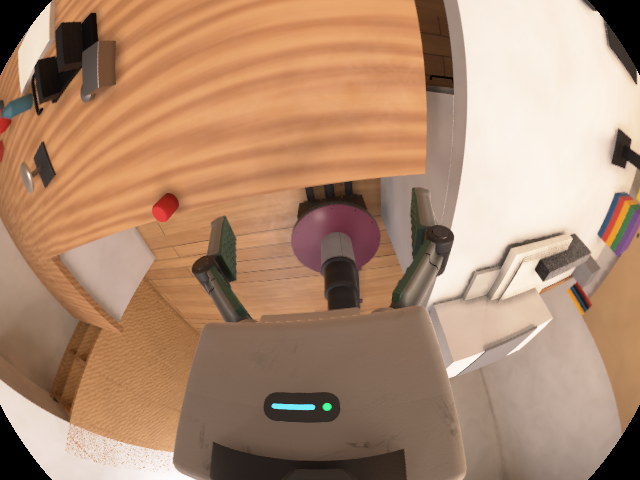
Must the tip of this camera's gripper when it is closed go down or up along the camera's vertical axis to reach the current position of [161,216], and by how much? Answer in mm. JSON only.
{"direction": "up", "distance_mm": 27}

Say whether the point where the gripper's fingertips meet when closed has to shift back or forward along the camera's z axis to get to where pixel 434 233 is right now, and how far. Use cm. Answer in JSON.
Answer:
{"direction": "back", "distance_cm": 5.7}

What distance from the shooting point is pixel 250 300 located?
1.896 metres

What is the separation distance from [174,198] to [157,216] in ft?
0.172

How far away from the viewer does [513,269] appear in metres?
0.496

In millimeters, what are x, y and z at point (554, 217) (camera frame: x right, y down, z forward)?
(811, -78, 429)

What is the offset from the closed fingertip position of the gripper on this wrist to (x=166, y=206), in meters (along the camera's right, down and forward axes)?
(-0.300, -0.046, 0.192)

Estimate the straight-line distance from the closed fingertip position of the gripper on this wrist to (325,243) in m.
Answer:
0.899

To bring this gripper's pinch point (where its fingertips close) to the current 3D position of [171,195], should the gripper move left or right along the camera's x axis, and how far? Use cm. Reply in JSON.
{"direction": "left", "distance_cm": 30.6}

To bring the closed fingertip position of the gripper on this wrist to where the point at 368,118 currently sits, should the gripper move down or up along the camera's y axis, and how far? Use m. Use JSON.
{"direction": "up", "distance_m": 0.173}

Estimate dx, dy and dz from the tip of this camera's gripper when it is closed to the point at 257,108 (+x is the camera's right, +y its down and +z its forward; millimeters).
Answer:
(-97, -187, 131)

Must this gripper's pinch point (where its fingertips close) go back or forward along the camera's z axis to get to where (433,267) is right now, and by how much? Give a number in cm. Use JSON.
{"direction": "back", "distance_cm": 6.4}

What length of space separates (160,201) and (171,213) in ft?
0.114

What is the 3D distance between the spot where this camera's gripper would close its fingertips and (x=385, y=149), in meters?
0.248

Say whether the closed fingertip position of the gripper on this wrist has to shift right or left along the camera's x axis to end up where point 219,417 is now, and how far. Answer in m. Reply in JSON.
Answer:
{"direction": "left", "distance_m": 0.025}

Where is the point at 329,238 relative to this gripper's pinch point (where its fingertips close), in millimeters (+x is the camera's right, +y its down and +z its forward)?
(48, 12, 903)

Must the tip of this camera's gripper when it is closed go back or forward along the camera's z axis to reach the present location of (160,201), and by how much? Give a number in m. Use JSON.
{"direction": "forward", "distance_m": 0.188}

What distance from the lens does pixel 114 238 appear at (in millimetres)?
1109

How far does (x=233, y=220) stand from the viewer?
52.66 inches
